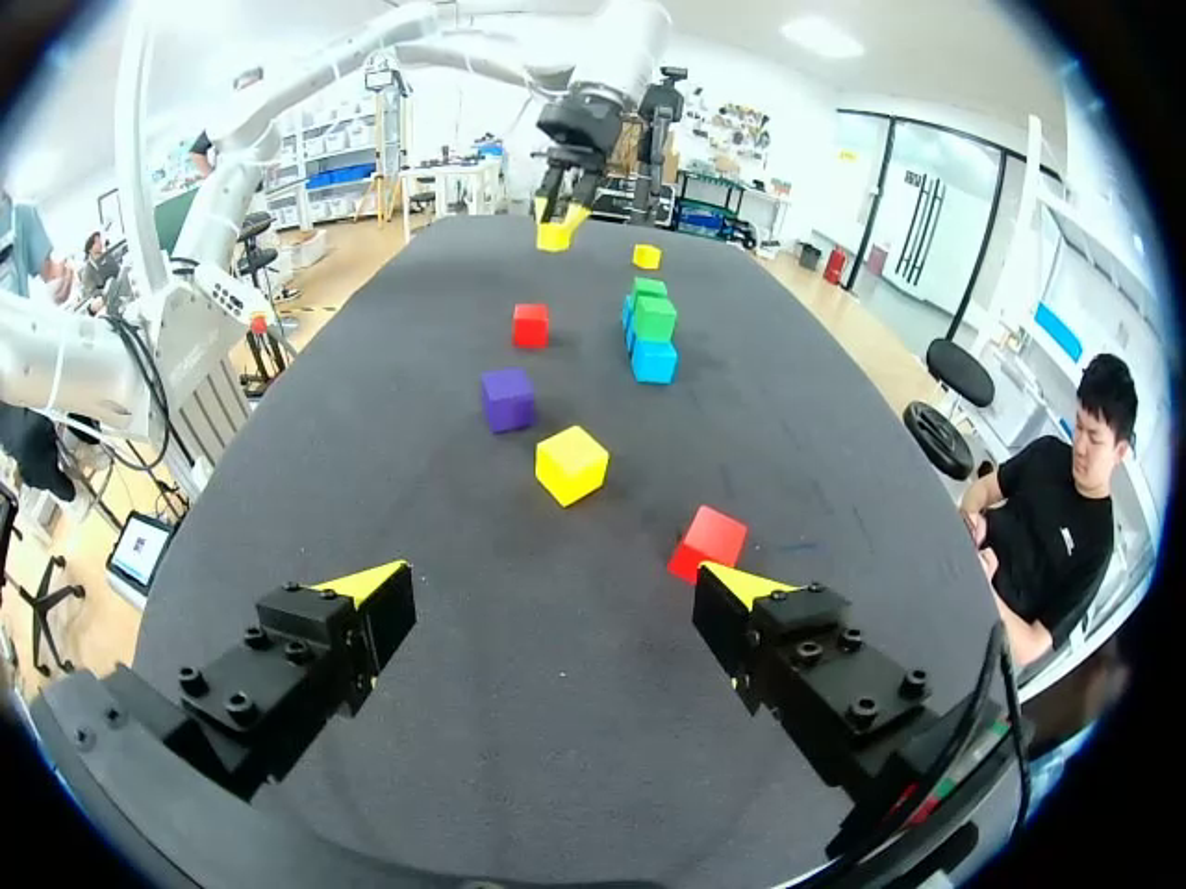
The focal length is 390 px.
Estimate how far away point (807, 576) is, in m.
0.201
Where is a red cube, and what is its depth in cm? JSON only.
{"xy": [714, 538], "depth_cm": 18.5}
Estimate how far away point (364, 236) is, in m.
3.090
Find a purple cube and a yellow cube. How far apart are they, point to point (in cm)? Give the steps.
Purple cube: at (508, 397), depth ≈ 25.3 cm
Yellow cube: at (569, 458), depth ≈ 21.7 cm
Difference in the image plane ≈ 5.4 cm
Depth difference = 25.3 − 21.7 = 3.6 cm
Distance = √(difference in the image plane² + depth difference²) = √(5.4² + 3.6²) = 6.5 cm
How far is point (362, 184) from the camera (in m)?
3.329
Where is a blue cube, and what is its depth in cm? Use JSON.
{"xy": [653, 360], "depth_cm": 31.7}
